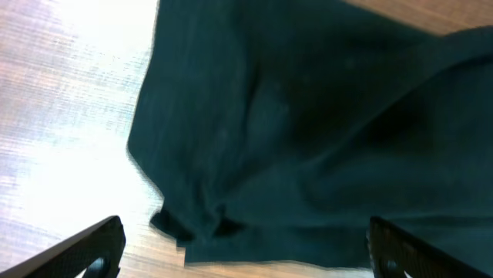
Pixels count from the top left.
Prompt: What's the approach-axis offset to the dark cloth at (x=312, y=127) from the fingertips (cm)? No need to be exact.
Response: 7 centimeters.

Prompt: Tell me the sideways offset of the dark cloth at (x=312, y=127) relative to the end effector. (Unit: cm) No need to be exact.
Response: 4 centimeters to the right.

